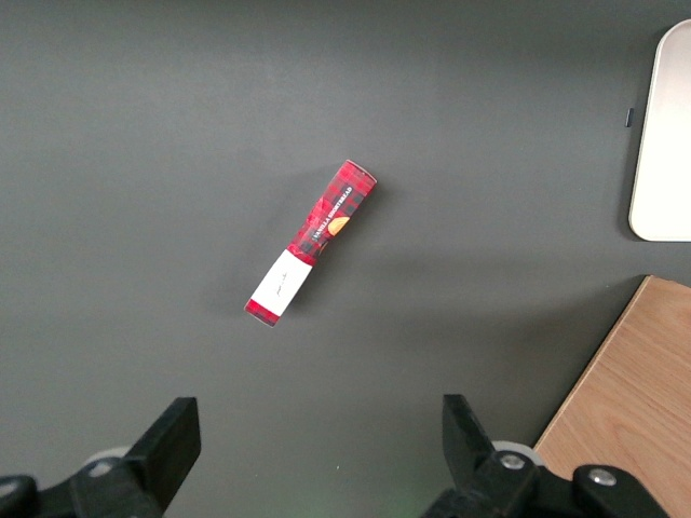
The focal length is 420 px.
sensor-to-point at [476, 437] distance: 4.4 inches
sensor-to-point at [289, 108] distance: 20.3 inches
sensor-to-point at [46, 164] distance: 20.8 inches
